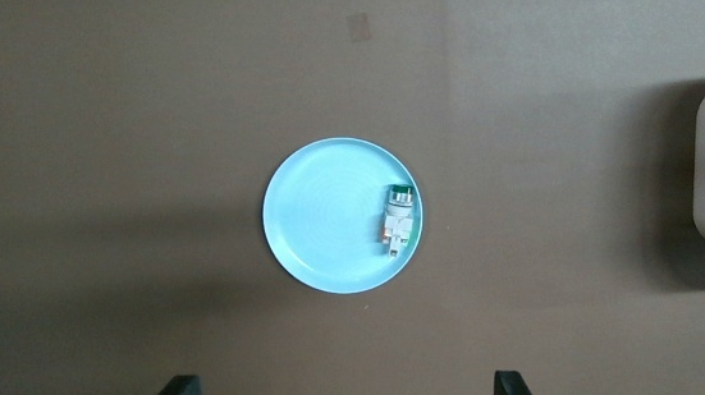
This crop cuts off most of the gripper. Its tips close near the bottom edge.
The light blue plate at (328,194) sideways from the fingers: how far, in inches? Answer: For the light blue plate at (328,194): 2.1 in to the left.
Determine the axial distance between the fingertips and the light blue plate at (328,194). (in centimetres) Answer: About 42.3 cm.
